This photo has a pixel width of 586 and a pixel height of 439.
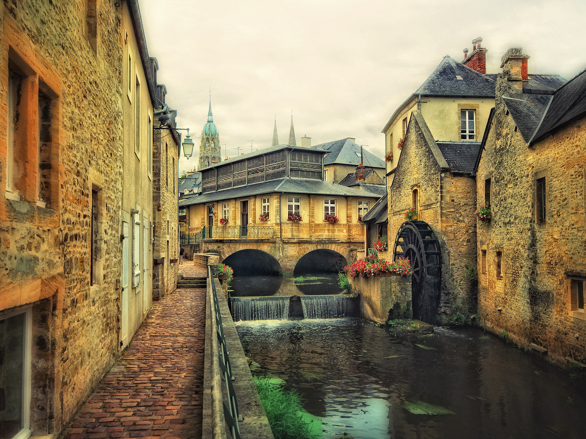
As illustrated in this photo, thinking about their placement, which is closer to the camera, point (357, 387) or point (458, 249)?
point (357, 387)

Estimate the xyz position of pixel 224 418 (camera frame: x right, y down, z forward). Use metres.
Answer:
(-0.45, 1.30, 2.97)

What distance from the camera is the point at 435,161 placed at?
16.5 m

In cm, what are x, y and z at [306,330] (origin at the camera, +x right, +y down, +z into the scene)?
(47, 389, 1591)

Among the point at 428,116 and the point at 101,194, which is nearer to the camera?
the point at 101,194

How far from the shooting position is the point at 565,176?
33.6ft

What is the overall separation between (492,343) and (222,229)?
21.3 m

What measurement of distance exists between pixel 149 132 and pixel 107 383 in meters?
7.82

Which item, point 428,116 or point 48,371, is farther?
point 428,116

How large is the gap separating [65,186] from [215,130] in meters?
75.5

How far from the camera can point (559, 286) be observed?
10.5m

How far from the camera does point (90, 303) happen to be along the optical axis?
5.17 metres

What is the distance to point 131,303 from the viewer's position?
8.12m

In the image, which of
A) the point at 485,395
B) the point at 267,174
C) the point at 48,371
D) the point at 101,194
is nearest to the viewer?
the point at 48,371

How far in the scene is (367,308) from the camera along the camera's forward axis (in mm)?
17499

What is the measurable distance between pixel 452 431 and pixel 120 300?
613 centimetres

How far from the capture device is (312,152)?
32968 mm

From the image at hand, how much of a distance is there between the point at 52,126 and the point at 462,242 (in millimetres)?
14573

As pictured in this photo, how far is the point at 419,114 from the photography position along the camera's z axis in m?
18.4

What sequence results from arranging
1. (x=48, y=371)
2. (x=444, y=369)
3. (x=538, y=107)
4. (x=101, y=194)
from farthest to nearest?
(x=538, y=107), (x=444, y=369), (x=101, y=194), (x=48, y=371)

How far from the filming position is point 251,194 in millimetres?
30783

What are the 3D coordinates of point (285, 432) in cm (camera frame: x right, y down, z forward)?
(-10, 296, 629)

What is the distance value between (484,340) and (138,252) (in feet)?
34.3
